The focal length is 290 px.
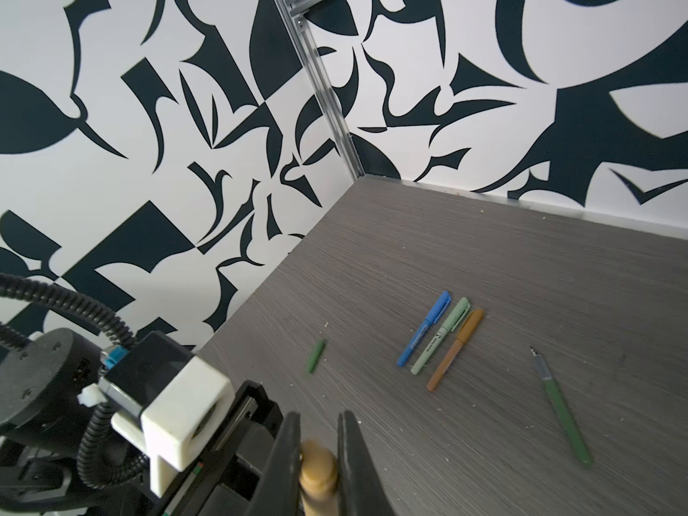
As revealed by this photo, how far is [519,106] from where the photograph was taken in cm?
48.4

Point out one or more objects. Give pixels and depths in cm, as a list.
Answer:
- bare dark green pen [564, 413]: 34.2 cm
- dark green cap [317, 355]: 51.3 cm

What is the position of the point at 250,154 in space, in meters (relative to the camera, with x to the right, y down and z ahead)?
(-0.227, -0.230, 0.670)

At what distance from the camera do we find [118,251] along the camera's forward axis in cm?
54.9

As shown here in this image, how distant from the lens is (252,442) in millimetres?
165

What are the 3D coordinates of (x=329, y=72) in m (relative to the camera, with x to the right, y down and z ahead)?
(-0.041, -0.419, 0.701)

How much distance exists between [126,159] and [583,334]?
30.44 inches

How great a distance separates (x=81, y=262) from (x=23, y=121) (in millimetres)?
235

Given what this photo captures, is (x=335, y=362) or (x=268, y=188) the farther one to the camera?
(x=268, y=188)

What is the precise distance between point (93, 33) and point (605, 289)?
84.7 centimetres

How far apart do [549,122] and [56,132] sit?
791mm

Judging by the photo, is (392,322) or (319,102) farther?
(319,102)

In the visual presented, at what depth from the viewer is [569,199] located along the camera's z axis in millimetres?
528

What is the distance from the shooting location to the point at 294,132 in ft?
2.40

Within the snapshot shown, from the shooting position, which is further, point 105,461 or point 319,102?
point 319,102

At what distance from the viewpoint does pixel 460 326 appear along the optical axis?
1.495 ft

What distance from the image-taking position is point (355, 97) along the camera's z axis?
0.70 meters

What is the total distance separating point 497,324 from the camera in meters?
0.44
